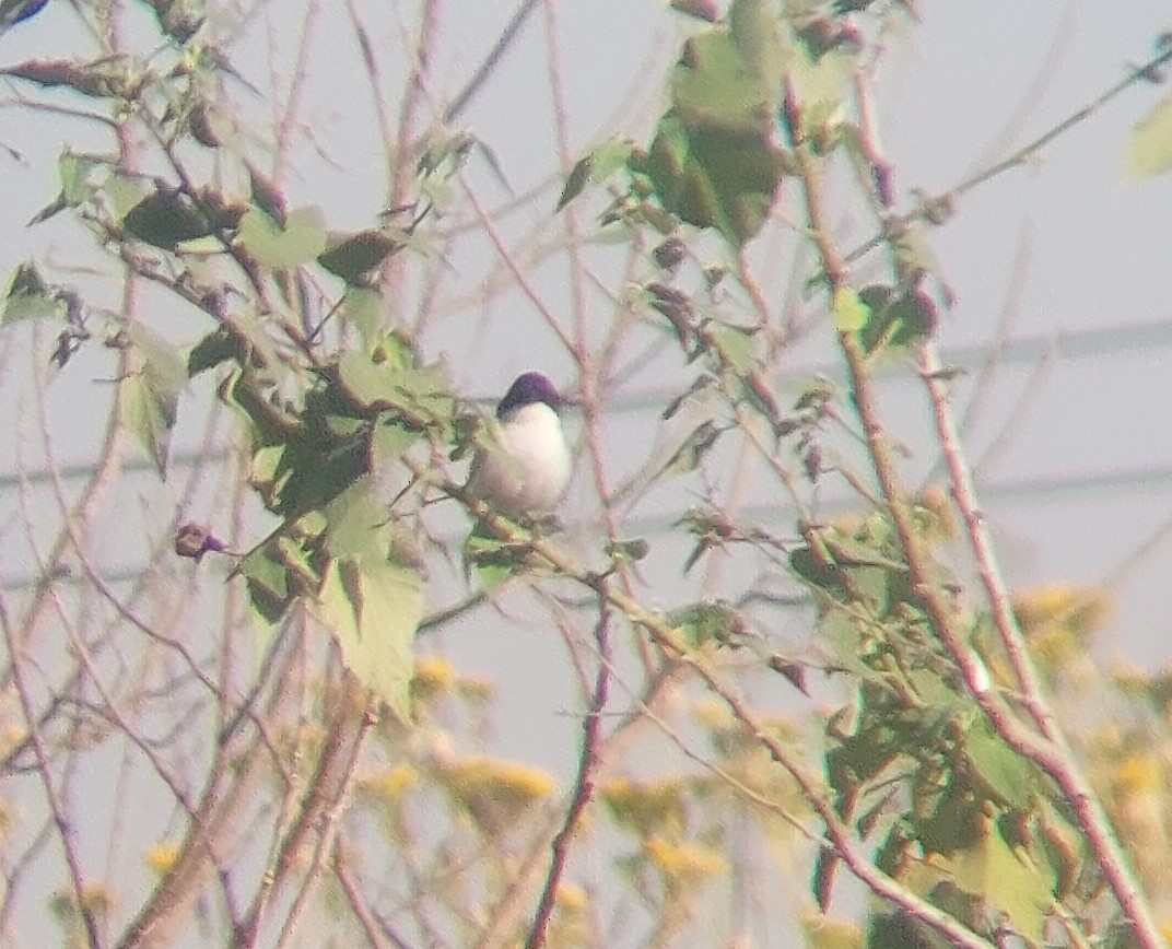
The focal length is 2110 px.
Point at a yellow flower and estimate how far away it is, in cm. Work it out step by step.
Location: (497, 788)
Opposite edges: (448, 783), (552, 794)
Size in pixels = √((552 − 448)² + (794 − 783)²) = 105 px
Real size ≈ 6.4 cm
Depth = focal length × real size ÷ size in pixels = 2110 × 6.4 ÷ 105 = 128.6 cm
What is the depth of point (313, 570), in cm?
79.1
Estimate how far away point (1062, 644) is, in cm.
116.6
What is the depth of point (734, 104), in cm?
68.6
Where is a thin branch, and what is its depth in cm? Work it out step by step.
Location: (582, 777)
Opposite edges: (539, 946), (602, 580)
Size in pixels = √((602 − 539)² + (946 − 580)²) = 371 px
Real size ≈ 18.6 cm
Depth = focal length × real size ÷ size in pixels = 2110 × 18.6 ÷ 371 = 105.8 cm
